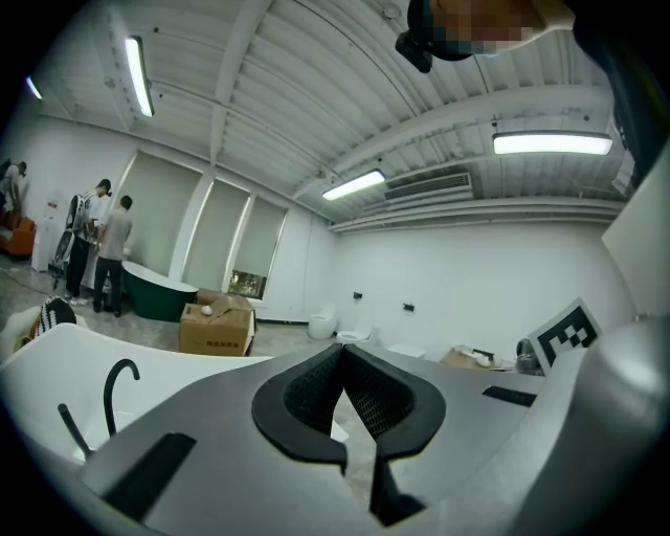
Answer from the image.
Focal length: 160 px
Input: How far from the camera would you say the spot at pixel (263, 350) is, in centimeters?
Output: Around 190.2 centimeters.
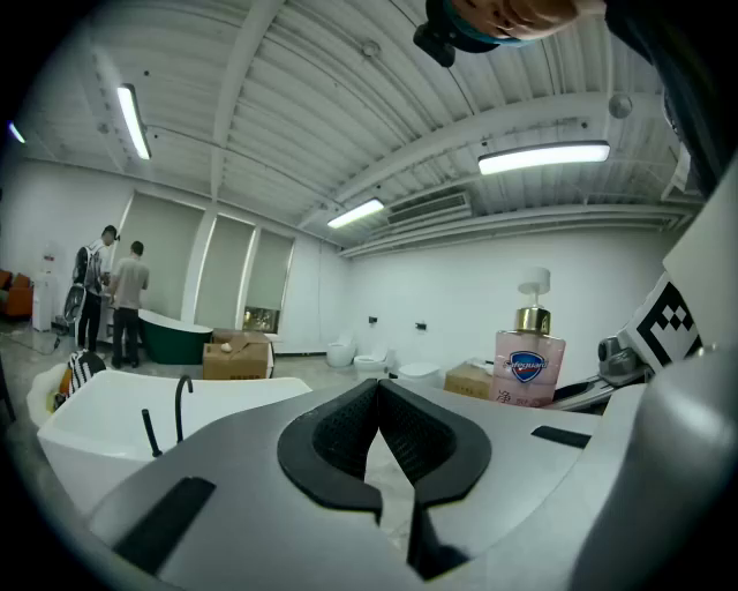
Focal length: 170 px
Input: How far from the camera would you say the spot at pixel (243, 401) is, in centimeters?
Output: Around 79.5 centimeters.
